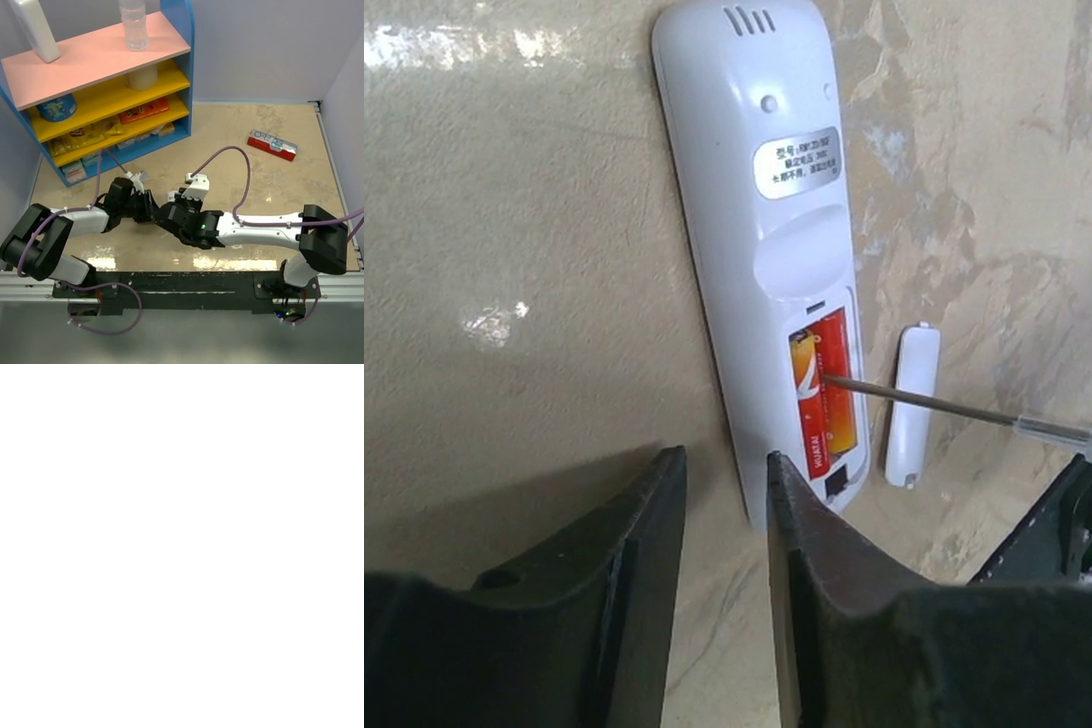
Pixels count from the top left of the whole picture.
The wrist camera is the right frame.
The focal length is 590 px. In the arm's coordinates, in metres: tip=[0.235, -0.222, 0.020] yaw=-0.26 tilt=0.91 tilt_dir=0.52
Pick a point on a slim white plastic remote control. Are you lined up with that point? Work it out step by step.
Slim white plastic remote control: pixel (749, 198)
Spot straight below the gripper: (693, 451)
Gap right in the image ≈ 0.000 m
Gap up in the image ≈ 0.064 m
Image right, in the arm's axes = (cos(yaw), sin(yaw)) = (cos(-0.26), sin(-0.26)) = (0.966, -0.257)
Image up, in the arm's axes = (-sin(yaw), cos(yaw)) = (0.257, 0.966)
Move = gap right * image right + gap up * image up = 0.000 * (0.966, -0.257) + 0.064 * (0.257, 0.966) = (0.016, 0.062) m
Goal = tip + move = (0.235, -0.222) + (0.016, 0.062) = (0.251, -0.160) m
Distance to move = sqrt(0.016^2 + 0.062^2) = 0.064 m
Lined up (within 0.02 m)? 0.064 >= 0.02, so no
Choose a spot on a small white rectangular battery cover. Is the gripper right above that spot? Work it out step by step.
Small white rectangular battery cover: pixel (914, 443)
Spot straight below the gripper: (693, 451)
Gap right in the image ≈ 0.100 m
Gap up in the image ≈ -0.023 m
Image right, in the arm's axes = (cos(yaw), sin(yaw)) = (cos(-0.26), sin(-0.26)) = (0.966, -0.257)
Image up, in the arm's axes = (-sin(yaw), cos(yaw)) = (0.257, 0.966)
Move = gap right * image right + gap up * image up = 0.100 * (0.966, -0.257) + (-0.023) * (0.257, 0.966) = (0.091, -0.048) m
Goal = tip + move = (0.235, -0.222) + (0.091, -0.048) = (0.326, -0.270) m
Distance to move = sqrt(0.091^2 + (-0.048)^2) = 0.103 m
Lined up (within 0.02 m)? 0.103 >= 0.02, so no
